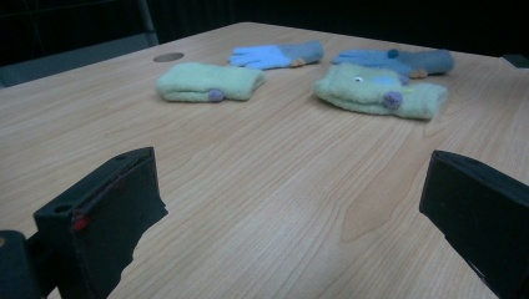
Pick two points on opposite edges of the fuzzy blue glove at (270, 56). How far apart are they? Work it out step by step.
Actual span ≈ 13.1 cm
Endpoints: (228, 60), (322, 52)
Span in the image = √((322 - 228)² + (60 - 52)²) = 94 px
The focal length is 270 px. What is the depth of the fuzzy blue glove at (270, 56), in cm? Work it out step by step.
Distance = focal length × actual span / span in the image = 270 × 13.1 / 94 = 37.6 cm
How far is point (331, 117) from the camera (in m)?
0.254
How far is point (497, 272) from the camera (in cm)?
6.6
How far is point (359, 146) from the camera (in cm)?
21.6
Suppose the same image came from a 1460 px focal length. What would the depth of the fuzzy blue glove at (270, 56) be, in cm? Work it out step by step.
Distance = focal length × actual span / span in the image = 1460 × 13.1 / 94 = 203.5 cm
